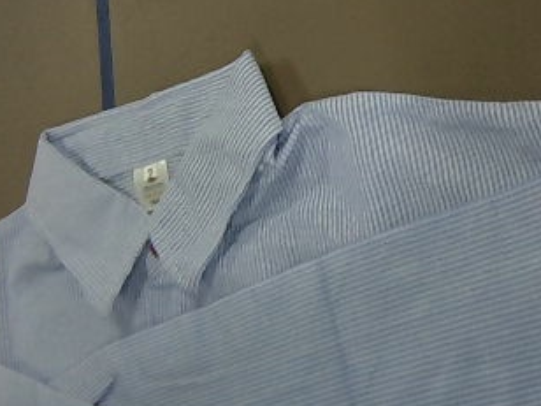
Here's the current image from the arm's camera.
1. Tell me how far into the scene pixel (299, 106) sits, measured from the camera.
Roughly 38.5 cm from the viewpoint.
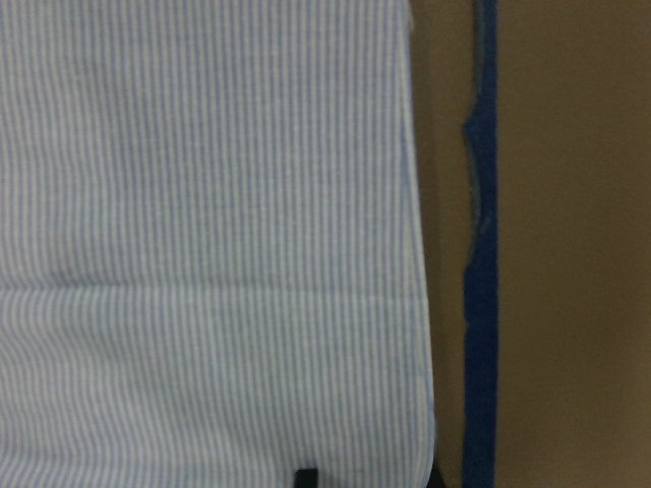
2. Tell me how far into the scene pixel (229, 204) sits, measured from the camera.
Roughly 13.4 cm from the viewpoint.
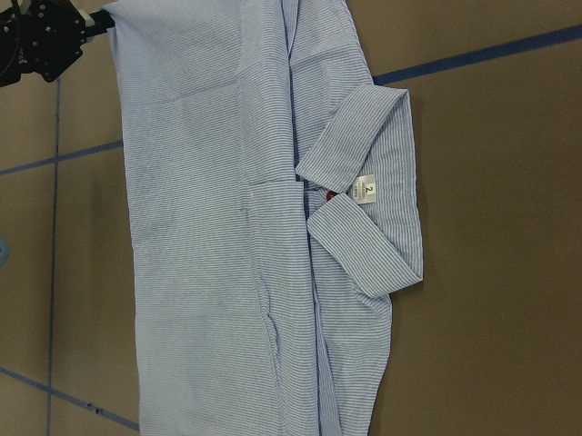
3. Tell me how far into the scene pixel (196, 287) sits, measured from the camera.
Roughly 49.0 cm from the viewpoint.
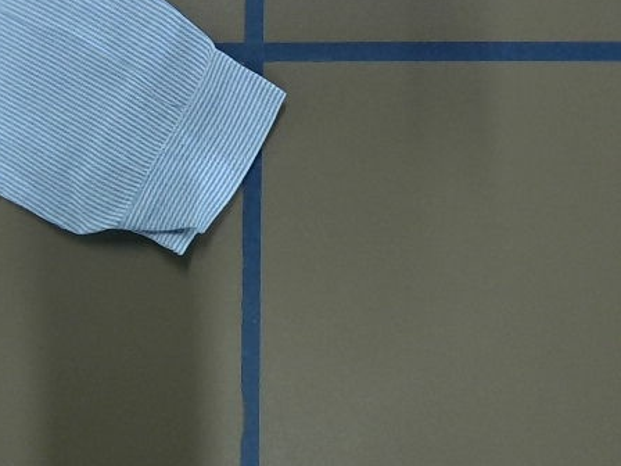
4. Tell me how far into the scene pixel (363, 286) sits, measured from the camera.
Roughly 34.2 cm from the viewpoint.
